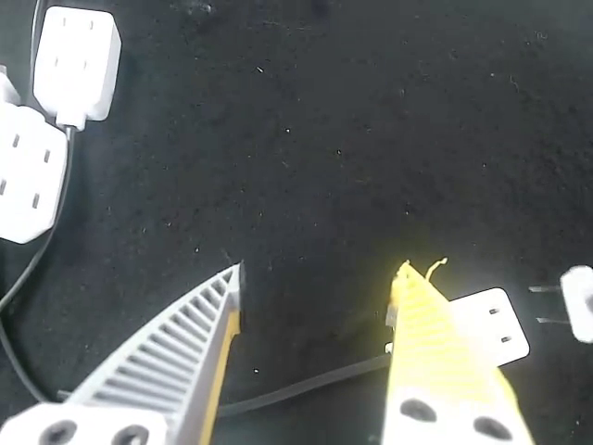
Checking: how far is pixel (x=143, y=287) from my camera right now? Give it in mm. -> 177 millimetres
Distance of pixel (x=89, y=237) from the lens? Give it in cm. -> 18.1 centimetres
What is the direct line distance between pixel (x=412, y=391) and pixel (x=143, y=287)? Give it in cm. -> 12.6 centimetres
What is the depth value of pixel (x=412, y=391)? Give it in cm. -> 8.3 centimetres
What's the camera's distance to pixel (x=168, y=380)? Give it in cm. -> 8.3 centimetres
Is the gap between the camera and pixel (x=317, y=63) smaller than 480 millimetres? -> Yes
